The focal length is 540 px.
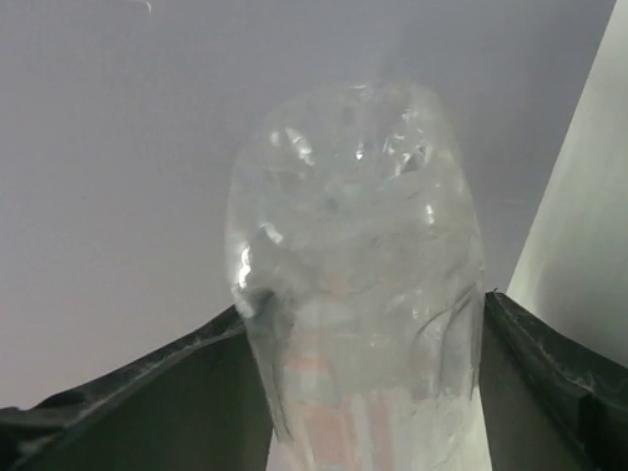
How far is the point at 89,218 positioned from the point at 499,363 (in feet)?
0.363

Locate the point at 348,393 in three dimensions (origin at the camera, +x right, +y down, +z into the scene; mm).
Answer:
(8, 36, 124)

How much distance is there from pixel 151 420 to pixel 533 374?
0.059m

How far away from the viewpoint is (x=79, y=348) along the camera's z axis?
0.187m

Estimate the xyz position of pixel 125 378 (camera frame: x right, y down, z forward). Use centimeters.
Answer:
(-2.8, 2.2, 8.7)

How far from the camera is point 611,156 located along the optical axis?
102mm

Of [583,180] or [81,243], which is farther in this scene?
[81,243]

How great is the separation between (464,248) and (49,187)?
0.104 metres

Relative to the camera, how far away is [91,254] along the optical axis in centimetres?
16.0

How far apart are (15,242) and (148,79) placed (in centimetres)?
6.3

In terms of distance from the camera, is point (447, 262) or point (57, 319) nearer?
point (447, 262)

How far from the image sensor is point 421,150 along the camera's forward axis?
0.121 m

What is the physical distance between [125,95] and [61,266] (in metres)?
0.059

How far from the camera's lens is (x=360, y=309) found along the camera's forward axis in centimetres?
12.1

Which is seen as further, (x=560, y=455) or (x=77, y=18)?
(x=77, y=18)

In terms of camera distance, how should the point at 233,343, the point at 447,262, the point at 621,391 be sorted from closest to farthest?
the point at 621,391, the point at 233,343, the point at 447,262

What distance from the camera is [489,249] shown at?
142 mm

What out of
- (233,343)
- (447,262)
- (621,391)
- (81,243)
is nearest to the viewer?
(621,391)

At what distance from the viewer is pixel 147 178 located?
14.4 cm

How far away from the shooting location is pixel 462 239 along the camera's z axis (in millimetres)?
125

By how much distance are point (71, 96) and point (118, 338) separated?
0.086 meters

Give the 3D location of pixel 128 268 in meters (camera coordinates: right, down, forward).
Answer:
(-0.052, 0.009, 0.164)

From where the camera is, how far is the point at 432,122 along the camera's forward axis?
0.119 metres
